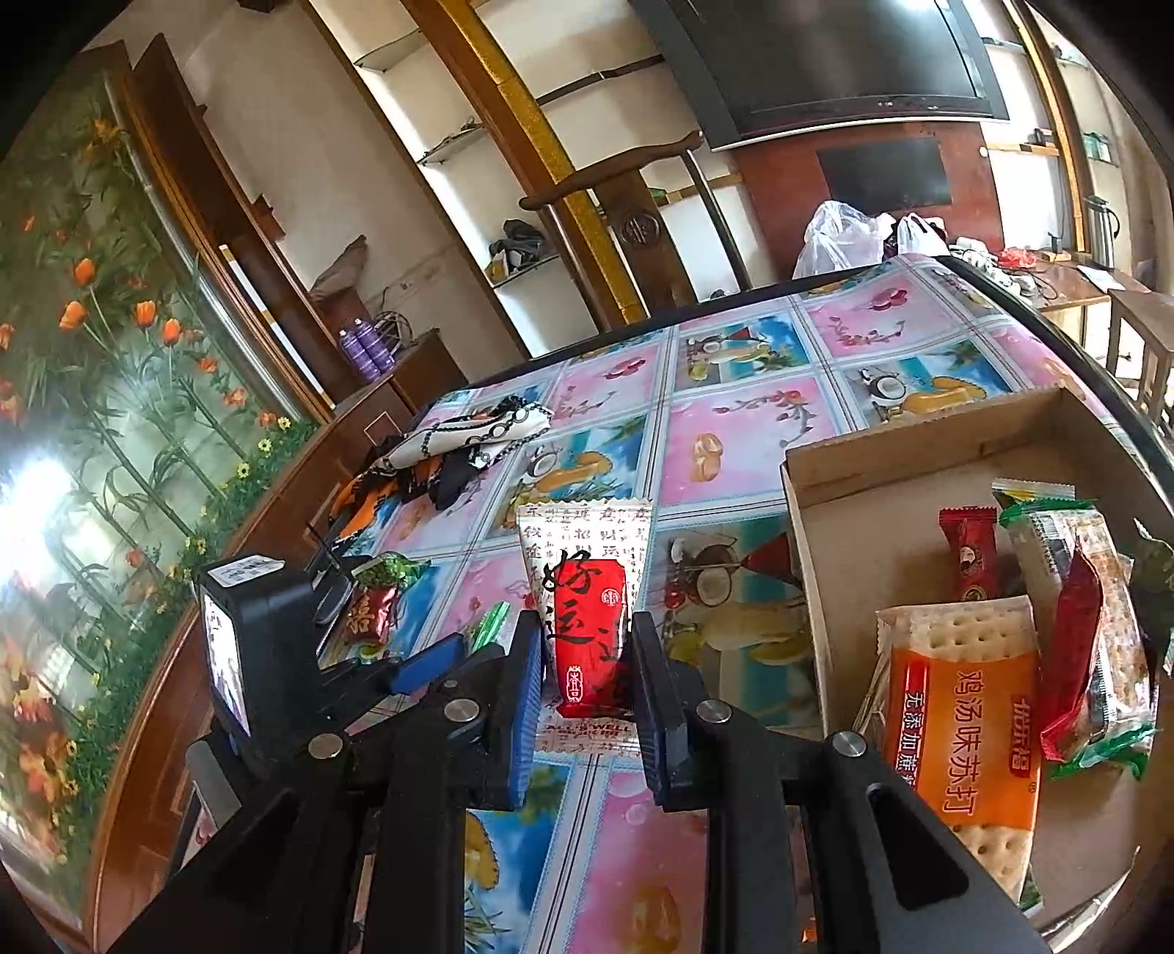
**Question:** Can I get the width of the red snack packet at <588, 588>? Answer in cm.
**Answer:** The red snack packet at <588, 588> is roughly 1.6 cm across.

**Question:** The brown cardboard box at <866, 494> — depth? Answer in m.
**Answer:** The brown cardboard box at <866, 494> appears at a camera distance of 0.217 m.

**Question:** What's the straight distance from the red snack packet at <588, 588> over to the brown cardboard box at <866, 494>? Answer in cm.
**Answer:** The straight-line distance between the red snack packet at <588, 588> and the brown cardboard box at <866, 494> is 19.2 cm.

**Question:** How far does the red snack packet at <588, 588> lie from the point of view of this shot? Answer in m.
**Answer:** The red snack packet at <588, 588> sits 0.113 m from the camera.

